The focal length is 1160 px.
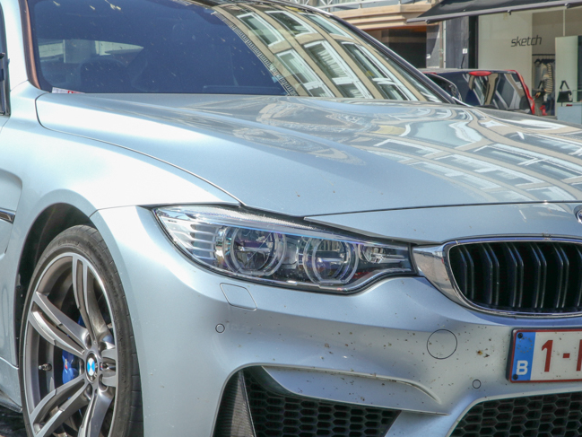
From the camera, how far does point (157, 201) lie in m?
2.89

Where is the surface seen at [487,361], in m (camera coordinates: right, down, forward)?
(0.46, 0.33, 2.70)

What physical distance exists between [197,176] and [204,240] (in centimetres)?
20

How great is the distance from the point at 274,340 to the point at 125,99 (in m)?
1.31

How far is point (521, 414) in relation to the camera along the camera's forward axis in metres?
2.81

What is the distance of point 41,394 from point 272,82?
4.55ft

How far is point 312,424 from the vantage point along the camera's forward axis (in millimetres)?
2765

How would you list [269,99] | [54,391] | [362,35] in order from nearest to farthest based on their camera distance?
1. [54,391]
2. [269,99]
3. [362,35]

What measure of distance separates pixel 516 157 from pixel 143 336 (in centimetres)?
115

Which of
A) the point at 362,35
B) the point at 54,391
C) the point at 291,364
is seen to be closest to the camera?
the point at 291,364

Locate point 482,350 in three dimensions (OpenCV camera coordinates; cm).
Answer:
(44, 31, 269)

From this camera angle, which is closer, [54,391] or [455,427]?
[455,427]

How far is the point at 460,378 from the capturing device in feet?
8.81

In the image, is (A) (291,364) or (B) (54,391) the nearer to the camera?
(A) (291,364)

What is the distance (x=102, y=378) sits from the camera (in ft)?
9.97

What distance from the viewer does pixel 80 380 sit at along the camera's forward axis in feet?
10.3

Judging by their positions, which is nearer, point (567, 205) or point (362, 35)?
point (567, 205)

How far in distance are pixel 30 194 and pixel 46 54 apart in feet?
2.50

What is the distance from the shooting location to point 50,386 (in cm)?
331

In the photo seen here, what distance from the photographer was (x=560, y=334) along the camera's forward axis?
108 inches

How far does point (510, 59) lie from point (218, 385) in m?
22.8

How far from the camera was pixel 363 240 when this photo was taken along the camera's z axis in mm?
2731

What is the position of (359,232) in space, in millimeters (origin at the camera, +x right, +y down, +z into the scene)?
(160, 34, 2730)
